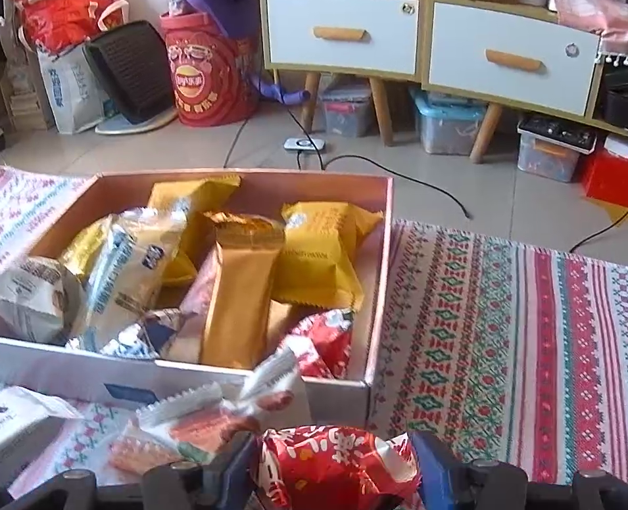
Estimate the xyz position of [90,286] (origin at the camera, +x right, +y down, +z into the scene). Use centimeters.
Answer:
(-13.6, 1.5, 27.6)

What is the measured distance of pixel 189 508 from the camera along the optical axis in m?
0.073

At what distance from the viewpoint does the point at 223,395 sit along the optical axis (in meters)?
0.198

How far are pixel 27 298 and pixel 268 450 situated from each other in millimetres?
215

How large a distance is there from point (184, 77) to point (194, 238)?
3.756 feet

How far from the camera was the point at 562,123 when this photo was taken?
1023mm

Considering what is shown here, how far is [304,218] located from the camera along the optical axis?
0.312 meters

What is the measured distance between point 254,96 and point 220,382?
1301 mm

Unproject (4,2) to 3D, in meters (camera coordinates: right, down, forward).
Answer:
(-1.035, -0.901, 1.246)

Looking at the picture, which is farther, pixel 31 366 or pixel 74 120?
pixel 74 120

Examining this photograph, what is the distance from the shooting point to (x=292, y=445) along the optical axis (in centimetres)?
12.0

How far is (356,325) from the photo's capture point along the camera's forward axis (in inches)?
11.55

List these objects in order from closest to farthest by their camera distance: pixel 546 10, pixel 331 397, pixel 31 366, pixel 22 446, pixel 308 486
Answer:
pixel 308 486 < pixel 22 446 < pixel 331 397 < pixel 31 366 < pixel 546 10

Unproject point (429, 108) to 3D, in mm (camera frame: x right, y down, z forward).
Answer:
(277, -368, 1149)

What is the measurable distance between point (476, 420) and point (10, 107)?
6.471 feet

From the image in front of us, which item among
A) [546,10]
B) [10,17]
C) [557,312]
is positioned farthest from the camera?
[10,17]

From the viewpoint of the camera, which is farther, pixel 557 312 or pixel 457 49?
pixel 457 49

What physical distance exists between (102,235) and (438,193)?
84.7 cm

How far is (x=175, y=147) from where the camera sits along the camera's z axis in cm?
129.8

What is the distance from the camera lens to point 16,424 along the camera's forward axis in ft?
0.543

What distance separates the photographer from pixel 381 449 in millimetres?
119
